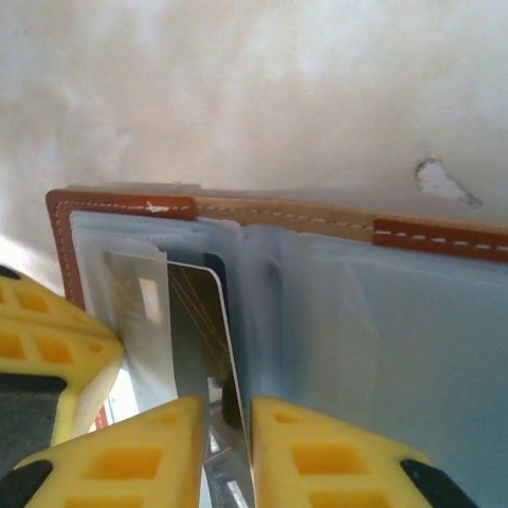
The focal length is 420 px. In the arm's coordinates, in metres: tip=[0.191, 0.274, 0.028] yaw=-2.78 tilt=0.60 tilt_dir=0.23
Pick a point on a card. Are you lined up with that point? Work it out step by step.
Card: pixel (204, 319)
Spot straight below the gripper: (238, 404)
Error right in the picture ≈ -0.011 m
Error up in the picture ≈ 0.019 m
Picture right, in the arm's axes = (cos(yaw), sin(yaw)) = (cos(-2.78), sin(-2.78)) = (-0.935, -0.354)
Picture up, in the arm's axes = (-sin(yaw), cos(yaw)) = (0.354, -0.935)
Move = error right × picture right + error up × picture up = -0.011 × (-0.935, -0.354) + 0.019 × (0.354, -0.935) = (0.017, -0.014) m
New position = tip + move = (0.191, 0.274) + (0.017, -0.014) = (0.208, 0.260) m
Length of the move = √(0.017² + (-0.014)²) = 0.022 m
Lined up (within 0.02 m)? 0.022 ≥ 0.02, so no
